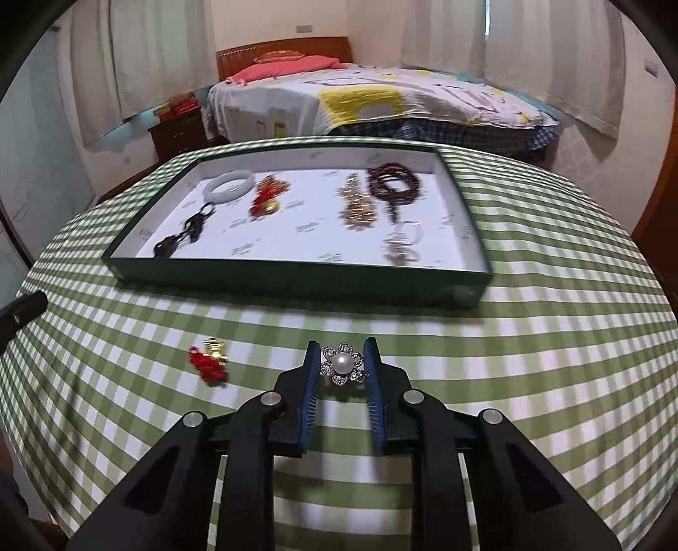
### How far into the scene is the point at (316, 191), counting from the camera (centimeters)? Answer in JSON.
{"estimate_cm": 26.2}

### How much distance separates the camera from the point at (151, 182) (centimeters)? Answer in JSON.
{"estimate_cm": 39.9}

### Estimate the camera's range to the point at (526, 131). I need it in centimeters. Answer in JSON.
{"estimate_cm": 79.7}

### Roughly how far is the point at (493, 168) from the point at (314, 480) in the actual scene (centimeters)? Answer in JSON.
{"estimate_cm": 46.8}

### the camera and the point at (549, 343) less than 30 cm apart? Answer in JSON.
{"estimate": true}

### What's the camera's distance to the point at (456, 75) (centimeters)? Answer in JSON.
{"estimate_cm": 120.3}

